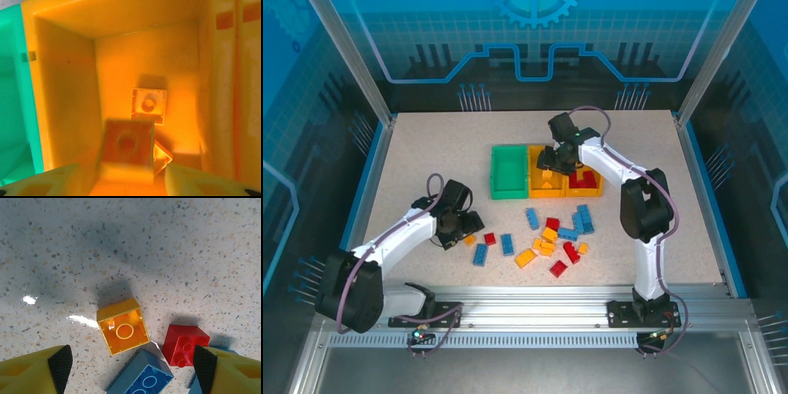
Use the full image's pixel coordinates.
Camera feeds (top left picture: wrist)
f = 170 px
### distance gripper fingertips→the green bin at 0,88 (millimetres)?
about 194 millimetres

